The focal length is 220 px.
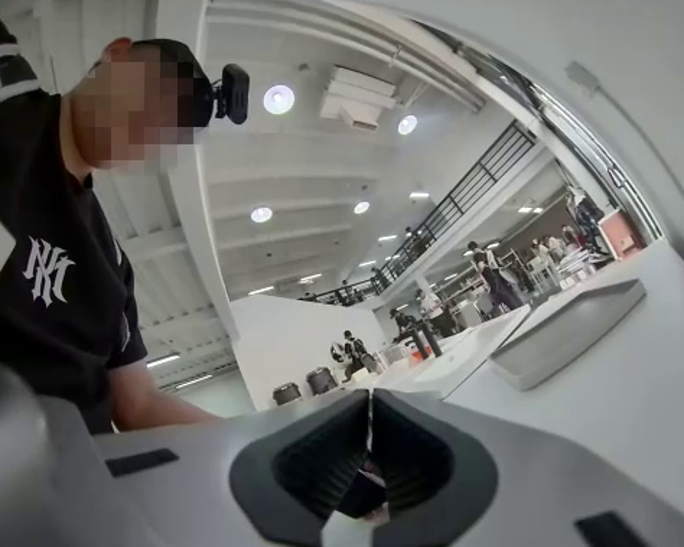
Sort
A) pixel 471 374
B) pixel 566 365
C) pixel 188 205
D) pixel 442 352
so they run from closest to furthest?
pixel 566 365 < pixel 471 374 < pixel 442 352 < pixel 188 205

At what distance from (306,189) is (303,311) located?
314.4 centimetres

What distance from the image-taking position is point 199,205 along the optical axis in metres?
1.55

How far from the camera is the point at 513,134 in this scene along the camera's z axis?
3549mm

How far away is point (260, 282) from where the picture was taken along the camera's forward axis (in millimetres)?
7000

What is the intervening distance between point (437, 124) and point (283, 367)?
709.8 centimetres

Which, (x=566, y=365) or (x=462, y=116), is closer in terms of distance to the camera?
(x=566, y=365)

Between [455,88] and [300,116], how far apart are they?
3.40 m

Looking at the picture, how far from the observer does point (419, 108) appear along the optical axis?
451.3 cm

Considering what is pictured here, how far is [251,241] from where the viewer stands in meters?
5.94

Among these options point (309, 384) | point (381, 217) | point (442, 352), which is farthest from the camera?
point (381, 217)

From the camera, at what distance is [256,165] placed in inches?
172.31

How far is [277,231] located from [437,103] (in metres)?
5.49

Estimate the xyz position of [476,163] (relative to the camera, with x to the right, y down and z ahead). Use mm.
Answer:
(3297, -2817, 4554)

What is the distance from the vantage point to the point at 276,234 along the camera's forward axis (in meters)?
6.25

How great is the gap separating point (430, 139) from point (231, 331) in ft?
21.81

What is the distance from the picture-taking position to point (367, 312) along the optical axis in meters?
6.47

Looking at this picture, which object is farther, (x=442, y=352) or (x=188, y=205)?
(x=188, y=205)

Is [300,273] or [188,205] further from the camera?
[300,273]

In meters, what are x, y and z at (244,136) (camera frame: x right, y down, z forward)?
(-1.936, -2.654, 3.778)

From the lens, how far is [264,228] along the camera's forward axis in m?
5.89

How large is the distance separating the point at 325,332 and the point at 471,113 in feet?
22.15

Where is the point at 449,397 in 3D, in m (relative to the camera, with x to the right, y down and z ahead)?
(0.283, 0.335, 0.491)
